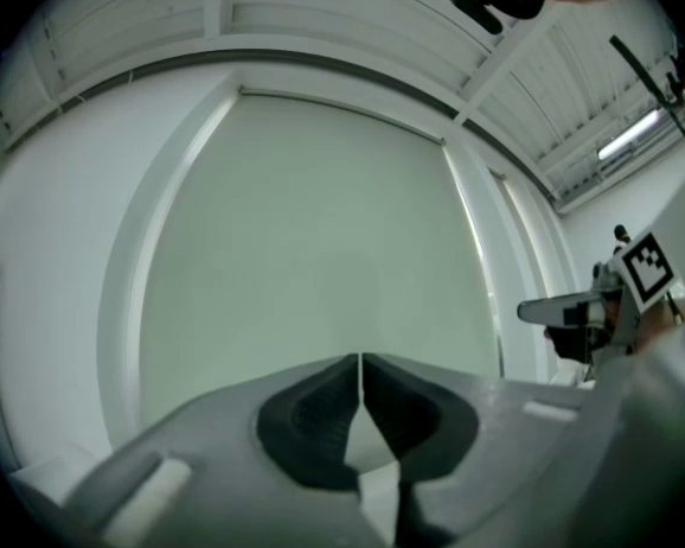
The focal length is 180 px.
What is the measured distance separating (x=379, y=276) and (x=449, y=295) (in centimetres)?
37.8

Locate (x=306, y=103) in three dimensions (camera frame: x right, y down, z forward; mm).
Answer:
(-263, -1168, 932)

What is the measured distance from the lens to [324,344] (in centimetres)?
54.3

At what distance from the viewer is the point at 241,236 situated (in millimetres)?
567

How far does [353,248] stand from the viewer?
0.681 meters

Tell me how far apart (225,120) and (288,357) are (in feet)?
4.002

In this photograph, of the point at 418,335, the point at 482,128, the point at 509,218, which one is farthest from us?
the point at 482,128

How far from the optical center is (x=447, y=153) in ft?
4.067

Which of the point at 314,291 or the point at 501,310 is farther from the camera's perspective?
the point at 501,310

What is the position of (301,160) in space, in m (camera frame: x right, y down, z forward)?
(-0.197, -0.533, 0.748)

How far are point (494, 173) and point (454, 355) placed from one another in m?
2.248

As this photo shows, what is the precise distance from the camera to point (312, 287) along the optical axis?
1.932 feet

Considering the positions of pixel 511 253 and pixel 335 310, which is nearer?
pixel 335 310

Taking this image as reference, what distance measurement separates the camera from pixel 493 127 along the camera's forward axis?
3.751 ft

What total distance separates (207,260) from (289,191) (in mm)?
406

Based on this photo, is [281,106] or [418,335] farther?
[281,106]

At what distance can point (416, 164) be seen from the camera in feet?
3.383

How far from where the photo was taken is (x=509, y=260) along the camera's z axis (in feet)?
2.771

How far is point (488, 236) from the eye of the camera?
0.962 m

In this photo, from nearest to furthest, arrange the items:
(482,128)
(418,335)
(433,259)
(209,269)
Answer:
(209,269) → (418,335) → (433,259) → (482,128)

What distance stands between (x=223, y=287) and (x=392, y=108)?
163.9 centimetres

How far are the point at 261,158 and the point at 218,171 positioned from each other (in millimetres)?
198

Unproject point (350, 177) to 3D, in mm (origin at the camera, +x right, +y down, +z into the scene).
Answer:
(35, -469, 799)
